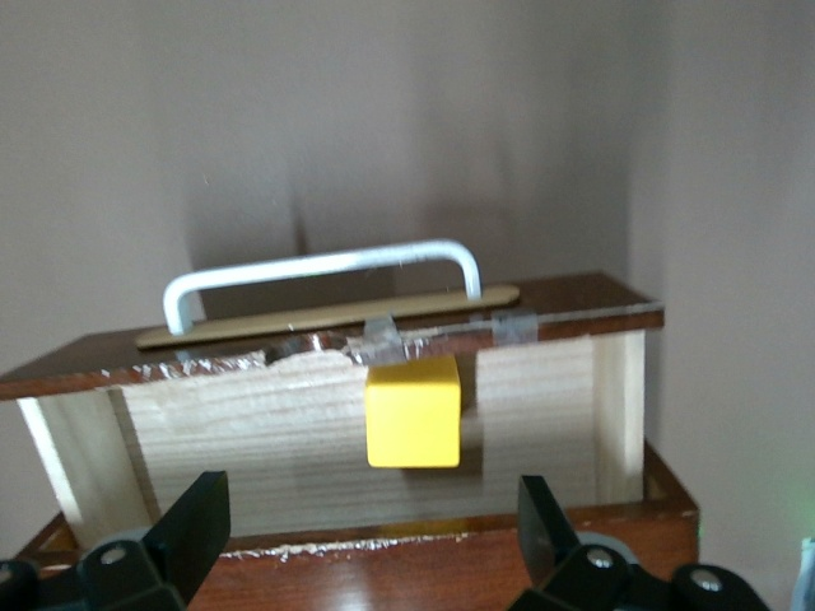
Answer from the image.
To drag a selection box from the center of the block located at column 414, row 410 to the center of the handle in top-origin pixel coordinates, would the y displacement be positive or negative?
negative
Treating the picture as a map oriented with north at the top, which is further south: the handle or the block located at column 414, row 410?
the block
